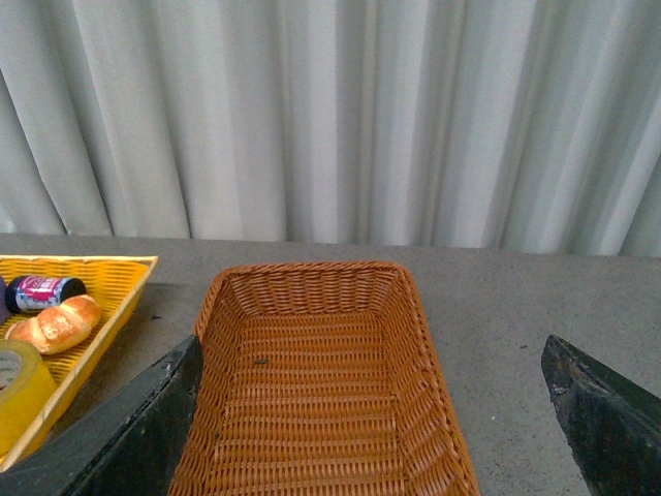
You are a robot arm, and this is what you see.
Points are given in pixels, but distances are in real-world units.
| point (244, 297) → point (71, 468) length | 47.4 centimetres. |
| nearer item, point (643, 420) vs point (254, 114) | Point (643, 420). |
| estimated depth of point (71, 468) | 6.1 centimetres. |
